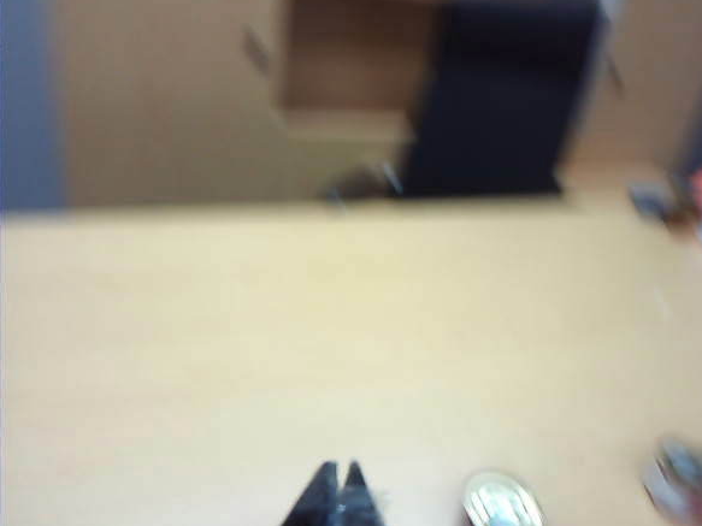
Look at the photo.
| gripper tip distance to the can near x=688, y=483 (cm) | 43.9 |
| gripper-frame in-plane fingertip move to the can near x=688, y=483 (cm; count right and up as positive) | (24.0, -28.3) |
